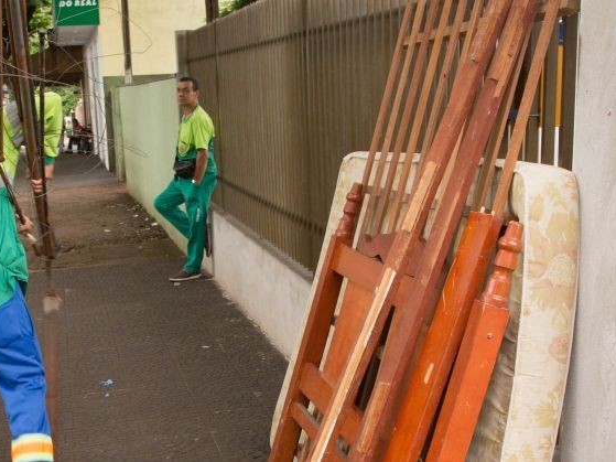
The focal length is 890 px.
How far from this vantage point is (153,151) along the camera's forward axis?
1117 cm

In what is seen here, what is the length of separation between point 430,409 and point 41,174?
1500 millimetres

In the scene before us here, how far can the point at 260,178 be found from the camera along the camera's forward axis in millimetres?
6349

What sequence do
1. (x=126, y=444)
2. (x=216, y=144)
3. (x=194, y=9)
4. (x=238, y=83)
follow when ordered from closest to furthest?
1. (x=126, y=444)
2. (x=238, y=83)
3. (x=216, y=144)
4. (x=194, y=9)

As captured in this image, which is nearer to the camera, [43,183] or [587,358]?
[587,358]

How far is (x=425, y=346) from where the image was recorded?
103 inches

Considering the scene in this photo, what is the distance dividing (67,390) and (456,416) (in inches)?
137

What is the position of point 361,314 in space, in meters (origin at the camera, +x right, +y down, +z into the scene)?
(0.19, 0.29, 3.09)

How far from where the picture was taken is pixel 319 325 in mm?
3465

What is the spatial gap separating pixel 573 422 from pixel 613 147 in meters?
0.80

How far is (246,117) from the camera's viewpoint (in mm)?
6599

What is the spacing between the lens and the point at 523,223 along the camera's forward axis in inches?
93.4

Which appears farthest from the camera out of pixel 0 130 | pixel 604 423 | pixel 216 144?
pixel 216 144

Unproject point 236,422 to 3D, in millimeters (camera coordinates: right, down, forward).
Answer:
(-381, 1018, 4720)

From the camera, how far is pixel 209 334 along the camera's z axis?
6316mm

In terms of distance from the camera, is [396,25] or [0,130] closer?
[0,130]

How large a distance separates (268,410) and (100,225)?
781 cm

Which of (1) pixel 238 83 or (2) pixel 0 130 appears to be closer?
(2) pixel 0 130

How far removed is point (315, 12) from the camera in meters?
4.78

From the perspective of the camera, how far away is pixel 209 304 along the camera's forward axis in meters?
7.17

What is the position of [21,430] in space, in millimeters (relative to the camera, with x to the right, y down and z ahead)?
(-1179, 821, 3652)

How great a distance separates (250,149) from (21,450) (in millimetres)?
3394

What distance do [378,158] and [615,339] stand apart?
4.65ft
